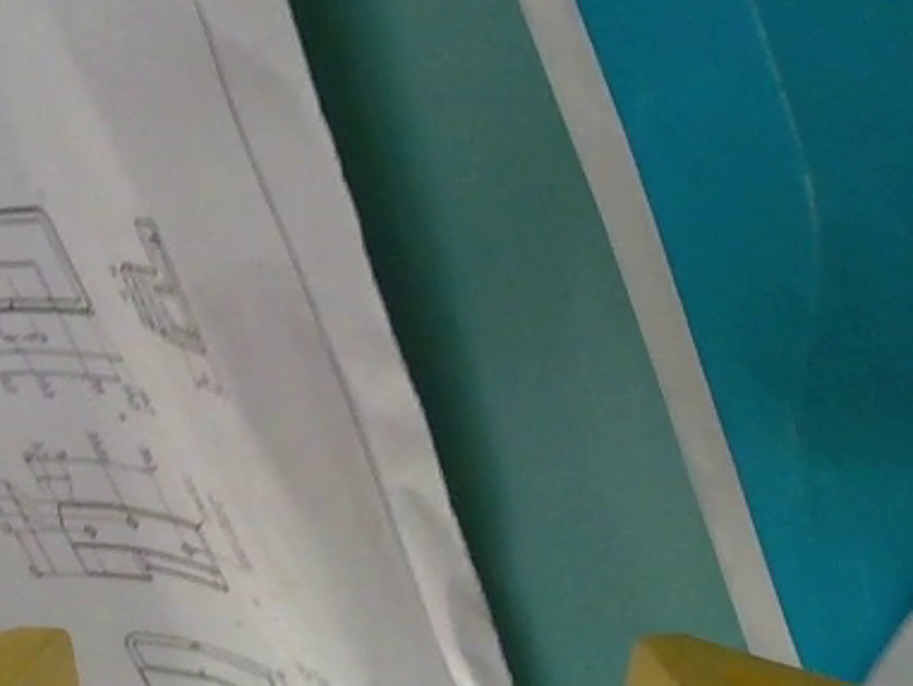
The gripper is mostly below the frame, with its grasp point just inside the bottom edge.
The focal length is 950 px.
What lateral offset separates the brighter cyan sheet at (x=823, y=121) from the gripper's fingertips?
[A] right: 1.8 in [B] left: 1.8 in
[A] right: 1.8 in
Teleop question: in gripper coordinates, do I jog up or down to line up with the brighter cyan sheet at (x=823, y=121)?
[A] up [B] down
[A] up
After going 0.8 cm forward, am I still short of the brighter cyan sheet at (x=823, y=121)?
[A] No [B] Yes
[B] Yes
